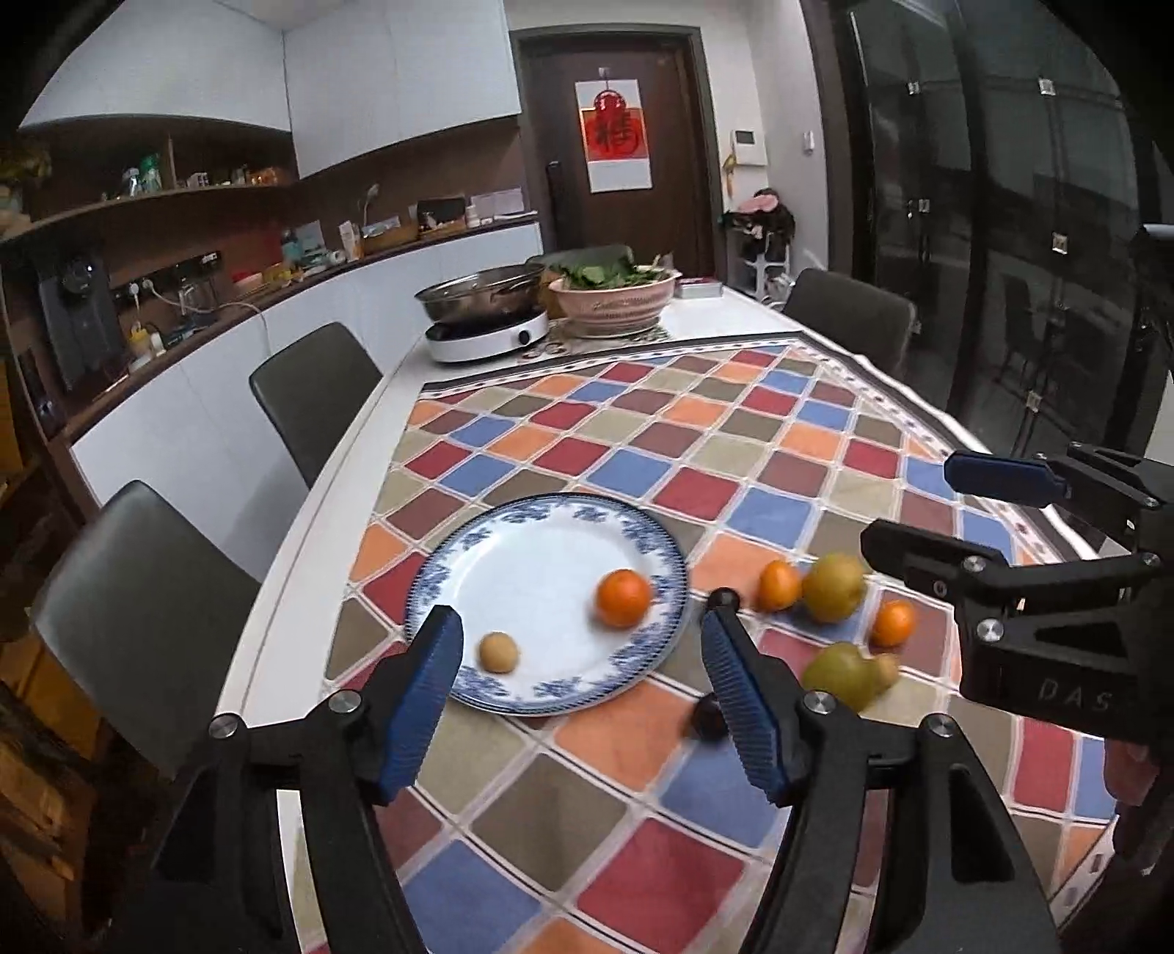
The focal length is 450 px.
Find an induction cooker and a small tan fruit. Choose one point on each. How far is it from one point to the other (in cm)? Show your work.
Induction cooker: pixel (490, 332), depth ~ 76.3 cm
Small tan fruit: pixel (497, 651), depth ~ 27.9 cm
Offset in the image plane ~ 41.5 cm
Depth offset = 76.3 - 27.9 = 48.4 cm
Total distance = sqrt(offset in the image plane**2 + depth offset**2) = sqrt(41.5**2 + 48.4**2) = 63.8 cm
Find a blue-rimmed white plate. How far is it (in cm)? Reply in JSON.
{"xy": [513, 544], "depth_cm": 38.9}
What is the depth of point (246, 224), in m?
1.317
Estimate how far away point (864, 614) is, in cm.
28.0
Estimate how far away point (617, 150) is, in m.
1.840
